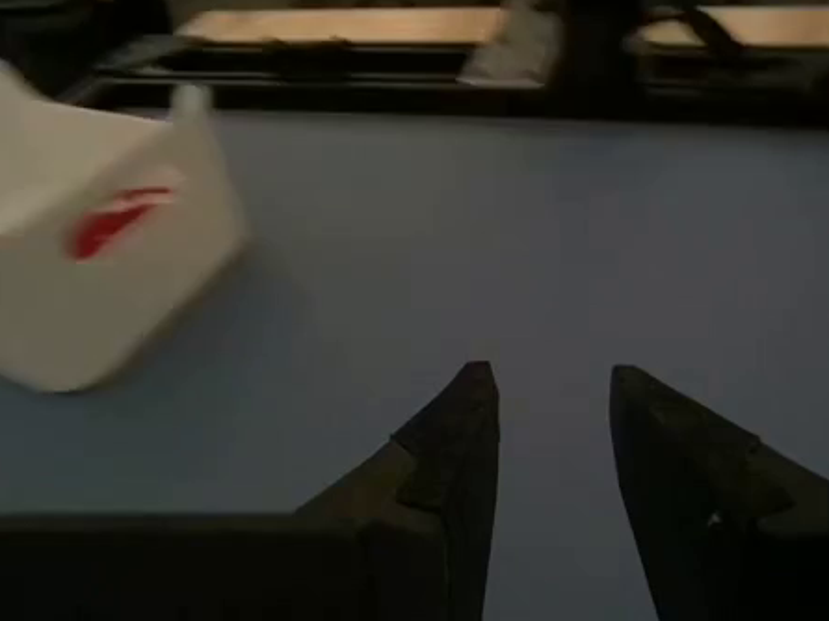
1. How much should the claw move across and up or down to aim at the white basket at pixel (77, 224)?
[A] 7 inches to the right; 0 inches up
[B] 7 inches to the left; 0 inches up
B
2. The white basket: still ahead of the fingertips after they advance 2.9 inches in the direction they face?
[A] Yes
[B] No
A
